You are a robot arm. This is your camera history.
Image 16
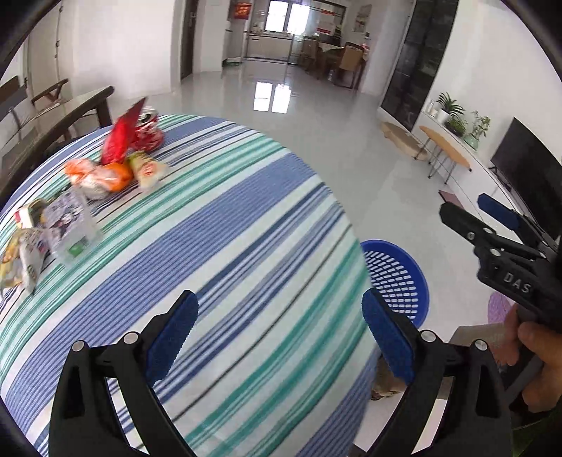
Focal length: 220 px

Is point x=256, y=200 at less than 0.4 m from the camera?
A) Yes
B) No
A) Yes
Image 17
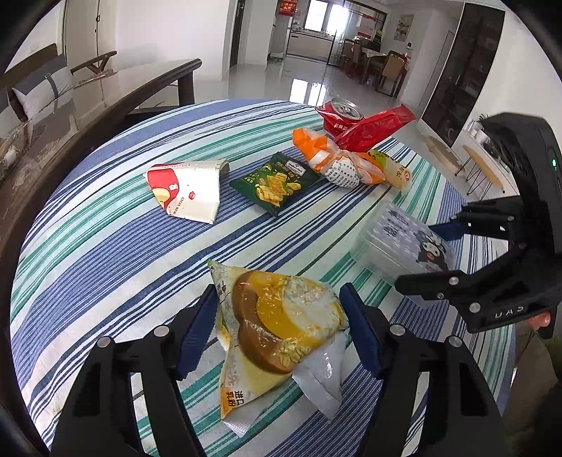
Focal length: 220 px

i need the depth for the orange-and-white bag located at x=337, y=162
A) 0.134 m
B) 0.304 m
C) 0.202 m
C) 0.202 m
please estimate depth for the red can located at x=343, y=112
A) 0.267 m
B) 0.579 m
A) 0.267 m
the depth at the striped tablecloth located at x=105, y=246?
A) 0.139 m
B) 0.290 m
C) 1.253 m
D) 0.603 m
A) 0.139 m
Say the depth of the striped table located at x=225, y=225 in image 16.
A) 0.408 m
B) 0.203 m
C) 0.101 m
B) 0.203 m
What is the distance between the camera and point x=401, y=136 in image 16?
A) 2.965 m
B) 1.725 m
B) 1.725 m
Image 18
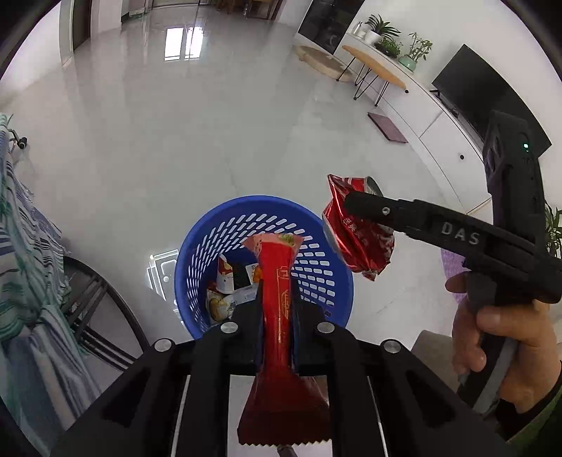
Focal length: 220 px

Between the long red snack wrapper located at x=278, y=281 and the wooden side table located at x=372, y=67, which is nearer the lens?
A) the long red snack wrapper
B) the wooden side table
A) the long red snack wrapper
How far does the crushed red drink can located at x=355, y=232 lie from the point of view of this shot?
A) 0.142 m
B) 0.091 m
A) 0.142 m
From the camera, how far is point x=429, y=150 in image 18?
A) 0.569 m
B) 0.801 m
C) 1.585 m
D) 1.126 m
D) 1.126 m
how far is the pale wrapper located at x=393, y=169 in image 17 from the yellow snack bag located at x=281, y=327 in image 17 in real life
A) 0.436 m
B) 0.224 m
B) 0.224 m
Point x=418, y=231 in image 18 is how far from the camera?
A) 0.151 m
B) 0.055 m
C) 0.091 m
C) 0.091 m
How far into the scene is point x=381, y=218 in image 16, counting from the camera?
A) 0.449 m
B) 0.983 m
B) 0.983 m
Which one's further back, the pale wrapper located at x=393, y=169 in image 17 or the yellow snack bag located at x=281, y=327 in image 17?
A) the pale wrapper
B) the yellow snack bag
A) the pale wrapper
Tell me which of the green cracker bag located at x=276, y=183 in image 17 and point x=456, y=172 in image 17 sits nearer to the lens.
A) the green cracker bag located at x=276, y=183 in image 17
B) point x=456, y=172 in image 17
A) the green cracker bag located at x=276, y=183 in image 17
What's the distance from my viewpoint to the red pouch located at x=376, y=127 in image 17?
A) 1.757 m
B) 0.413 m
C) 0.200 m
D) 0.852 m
C) 0.200 m
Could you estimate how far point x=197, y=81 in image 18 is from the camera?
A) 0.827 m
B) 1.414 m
A) 0.827 m
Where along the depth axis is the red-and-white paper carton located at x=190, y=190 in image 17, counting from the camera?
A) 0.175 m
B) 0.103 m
A) 0.175 m
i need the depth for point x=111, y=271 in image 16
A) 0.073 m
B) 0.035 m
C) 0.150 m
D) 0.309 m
C) 0.150 m
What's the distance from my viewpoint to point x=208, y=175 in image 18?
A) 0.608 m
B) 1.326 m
A) 0.608 m
